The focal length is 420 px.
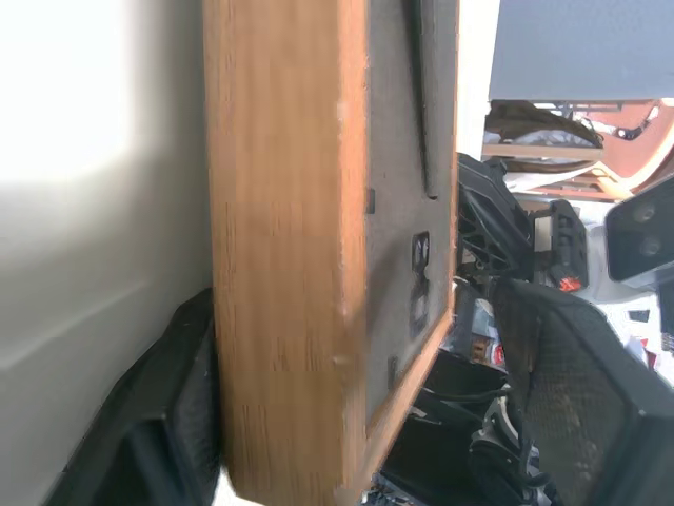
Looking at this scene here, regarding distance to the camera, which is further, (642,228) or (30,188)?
(642,228)

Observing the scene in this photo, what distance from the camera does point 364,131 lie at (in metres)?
0.065

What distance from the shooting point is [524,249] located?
0.214 m

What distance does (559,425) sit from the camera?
0.068m

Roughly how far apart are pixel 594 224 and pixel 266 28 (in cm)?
21.4

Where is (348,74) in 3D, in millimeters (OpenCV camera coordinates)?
(2, -27, 61)

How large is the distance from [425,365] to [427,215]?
4.9 centimetres

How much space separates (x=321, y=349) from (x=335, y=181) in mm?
26

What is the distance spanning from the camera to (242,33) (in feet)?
0.208

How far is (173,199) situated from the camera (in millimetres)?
72

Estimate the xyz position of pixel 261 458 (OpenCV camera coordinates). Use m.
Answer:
(-0.013, 0.034, 0.070)

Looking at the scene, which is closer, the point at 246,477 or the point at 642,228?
the point at 246,477

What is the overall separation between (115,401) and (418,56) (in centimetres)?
9.5

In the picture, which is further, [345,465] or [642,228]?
[642,228]

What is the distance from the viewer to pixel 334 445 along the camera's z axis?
0.066 m

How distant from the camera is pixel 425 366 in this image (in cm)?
13.4

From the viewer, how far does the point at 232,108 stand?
6.6 cm

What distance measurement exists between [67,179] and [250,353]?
38 mm

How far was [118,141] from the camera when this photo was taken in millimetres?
65

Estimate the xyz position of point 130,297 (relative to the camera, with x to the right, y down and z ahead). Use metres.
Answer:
(-0.034, 0.007, 0.067)
